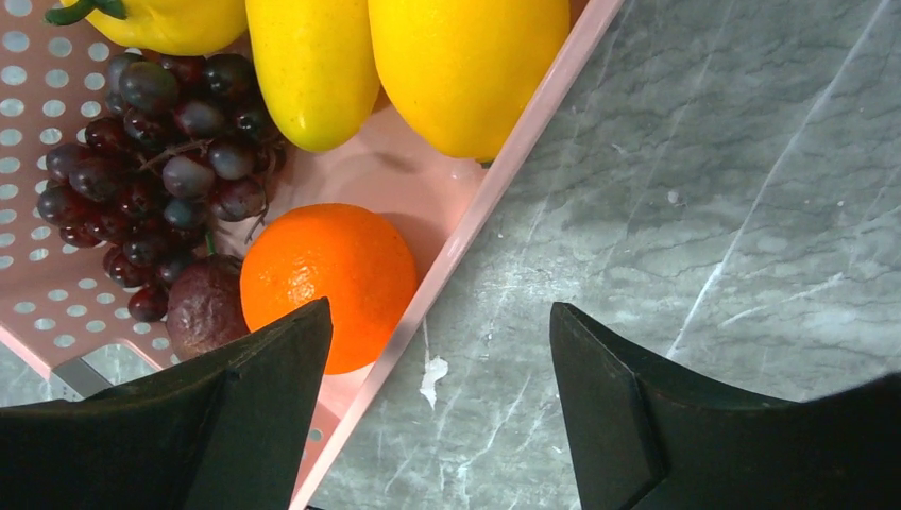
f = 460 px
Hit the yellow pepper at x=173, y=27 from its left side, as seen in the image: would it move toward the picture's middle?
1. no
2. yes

2. yes

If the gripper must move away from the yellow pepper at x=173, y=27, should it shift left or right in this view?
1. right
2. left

1. right

